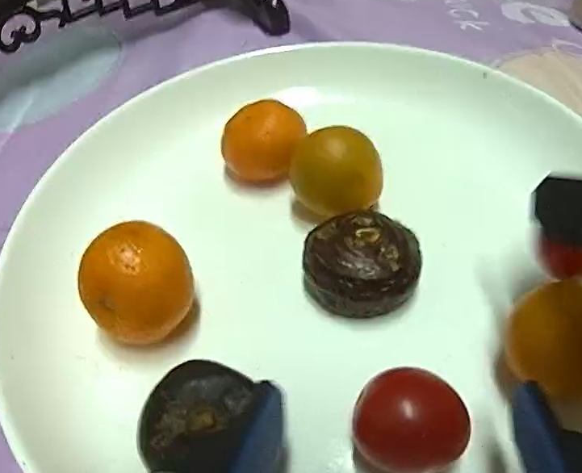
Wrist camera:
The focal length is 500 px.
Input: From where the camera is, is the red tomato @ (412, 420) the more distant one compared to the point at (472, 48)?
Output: no
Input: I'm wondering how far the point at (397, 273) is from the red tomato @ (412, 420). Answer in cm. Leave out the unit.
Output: 5.6
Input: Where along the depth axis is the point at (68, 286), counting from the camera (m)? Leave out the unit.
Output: 0.185
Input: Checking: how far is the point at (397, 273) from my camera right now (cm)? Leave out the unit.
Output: 15.9
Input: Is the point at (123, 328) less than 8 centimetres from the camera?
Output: no
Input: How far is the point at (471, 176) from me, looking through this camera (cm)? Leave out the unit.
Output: 21.3
